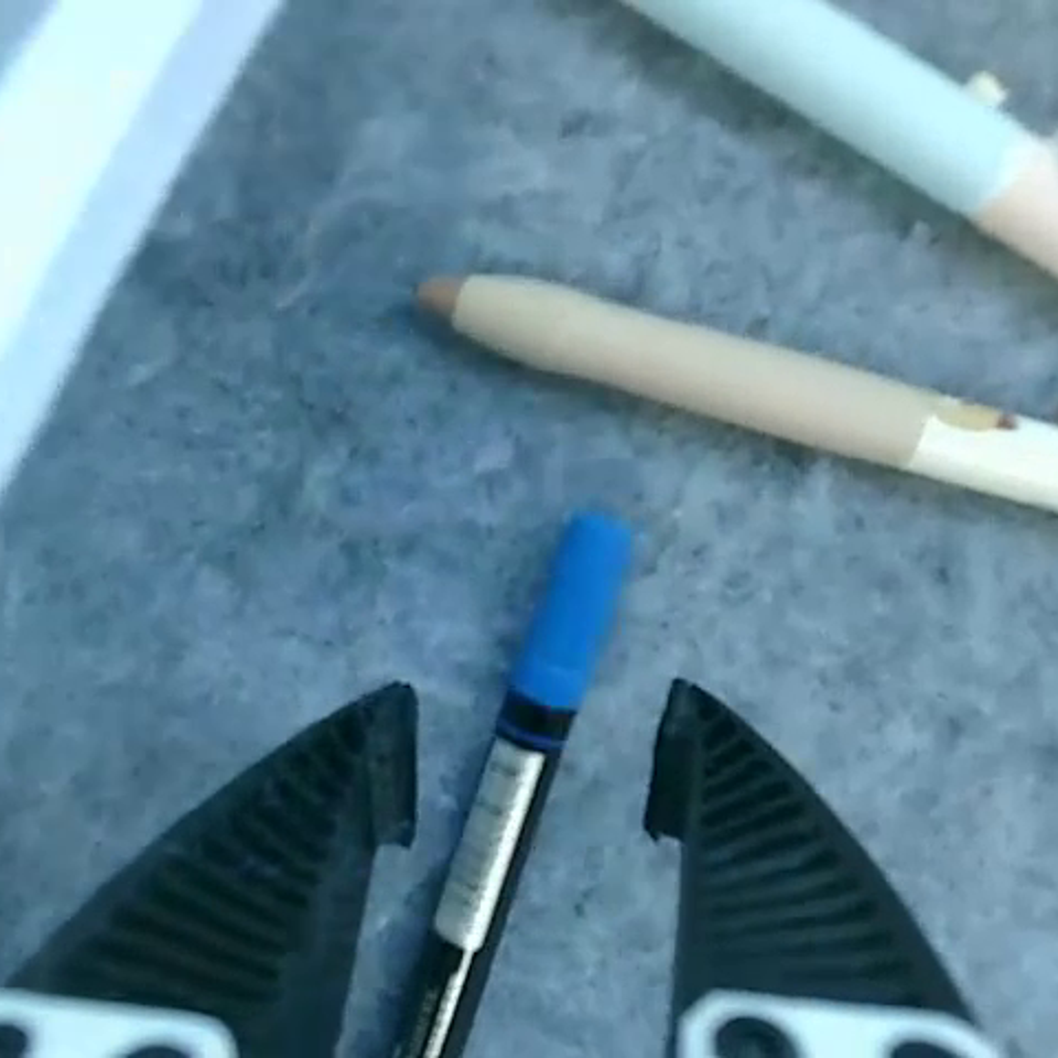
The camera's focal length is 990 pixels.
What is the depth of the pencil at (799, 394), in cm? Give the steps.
Real size ≈ 1.1 cm
Edges: (787, 439), (810, 356)
Apparent size = √((810 − 787)² + (439 − 356)²) = 86 px
Depth = focal length × real size / apparent size = 990 × 1.1 / 86 = 12.7 cm
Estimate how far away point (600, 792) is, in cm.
14.2
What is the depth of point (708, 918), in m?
0.087
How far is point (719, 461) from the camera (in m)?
0.138
